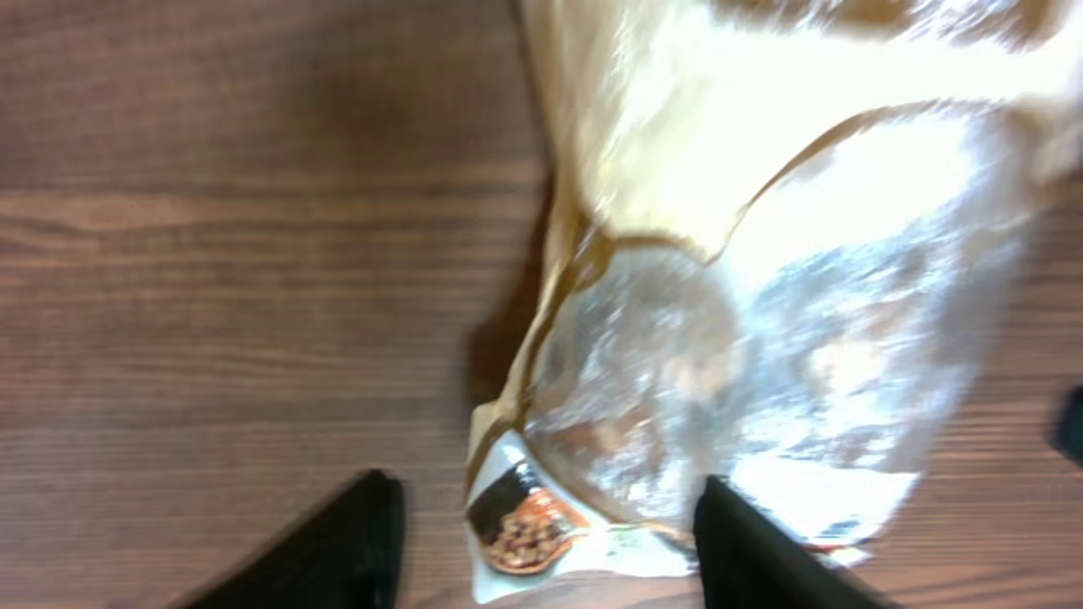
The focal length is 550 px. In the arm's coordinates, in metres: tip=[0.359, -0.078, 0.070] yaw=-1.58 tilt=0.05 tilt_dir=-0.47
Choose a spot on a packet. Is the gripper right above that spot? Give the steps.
Packet: pixel (814, 146)
Spot straight below the gripper: (535, 355)
Offset right in the image: about 0.068 m
Offset up in the image: about 0.052 m
Image right, in the arm's axes = (cos(yaw), sin(yaw)) = (cos(-1.58), sin(-1.58)) = (-0.009, -1.000)
Image up, in the arm's axes = (-sin(yaw), cos(yaw)) = (1.000, -0.009)
Move = offset right * image right + offset up * image up = 0.068 * (-0.009, -1.000) + 0.052 * (1.000, -0.009) = (0.051, -0.068) m
Target = tip + move = (0.359, -0.078) + (0.051, -0.068) = (0.410, -0.146) m
Length of the move = sqrt(0.051^2 + (-0.068)^2) = 0.085 m
Lined up (within 0.02 m)? 0.085 >= 0.02, so no
